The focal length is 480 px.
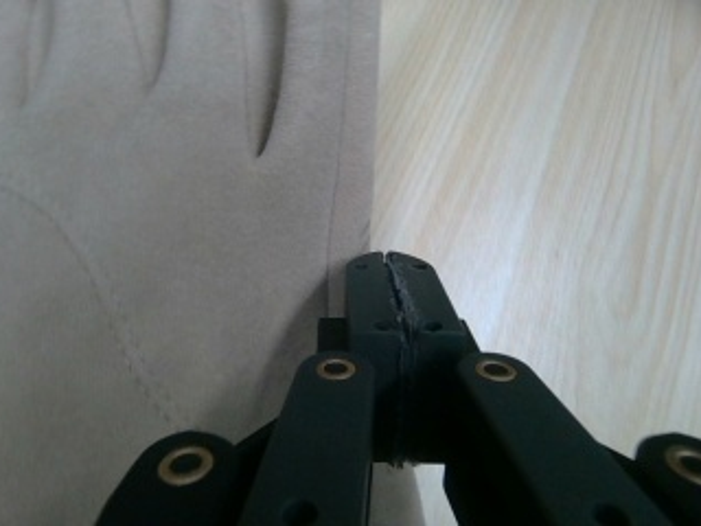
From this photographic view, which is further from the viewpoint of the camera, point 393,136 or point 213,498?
point 393,136

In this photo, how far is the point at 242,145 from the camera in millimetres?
117

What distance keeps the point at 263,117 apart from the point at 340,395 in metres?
0.08

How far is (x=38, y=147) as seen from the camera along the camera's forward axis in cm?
10.0

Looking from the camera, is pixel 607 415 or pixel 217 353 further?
pixel 607 415

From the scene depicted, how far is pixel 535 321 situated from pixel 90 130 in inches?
4.89

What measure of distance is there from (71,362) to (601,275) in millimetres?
142

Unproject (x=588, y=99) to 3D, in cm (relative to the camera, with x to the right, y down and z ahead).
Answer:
(8.4, -5.8, 16.9)

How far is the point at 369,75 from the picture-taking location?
13.7 cm

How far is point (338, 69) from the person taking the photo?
0.14 m

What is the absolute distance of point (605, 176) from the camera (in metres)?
0.16

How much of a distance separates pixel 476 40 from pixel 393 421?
0.14 m

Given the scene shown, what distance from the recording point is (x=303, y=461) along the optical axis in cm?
5.4

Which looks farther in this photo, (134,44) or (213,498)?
(134,44)

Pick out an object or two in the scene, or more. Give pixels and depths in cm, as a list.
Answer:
- beige glove (121, 253): 9.6 cm

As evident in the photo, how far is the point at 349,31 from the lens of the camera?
0.471ft

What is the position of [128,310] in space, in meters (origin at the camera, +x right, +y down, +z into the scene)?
(-0.044, 0.009, 0.093)

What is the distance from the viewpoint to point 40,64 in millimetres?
112
